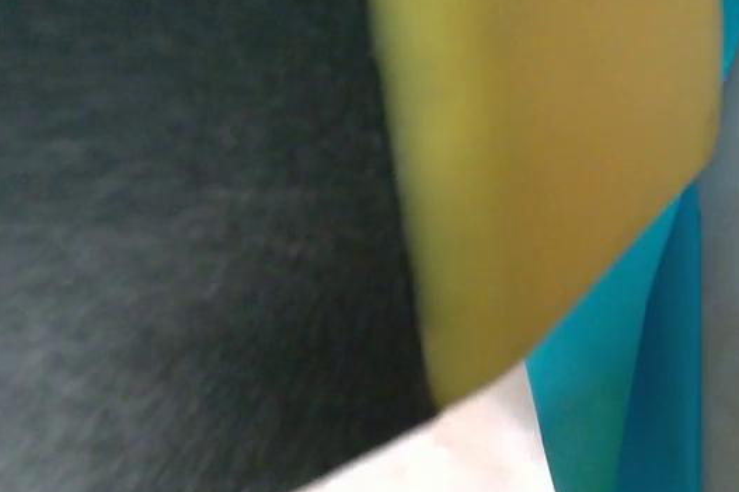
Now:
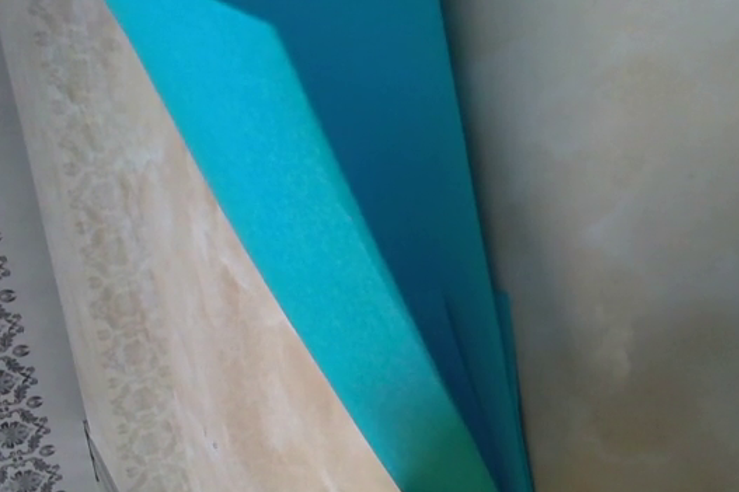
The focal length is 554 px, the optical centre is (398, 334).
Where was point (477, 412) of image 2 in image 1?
moved
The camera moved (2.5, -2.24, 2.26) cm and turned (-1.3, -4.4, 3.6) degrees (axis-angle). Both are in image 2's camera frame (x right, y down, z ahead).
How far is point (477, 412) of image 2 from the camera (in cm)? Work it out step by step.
In image 1: it moved, so can't triangulate
Depth by eye: about 6.8 cm
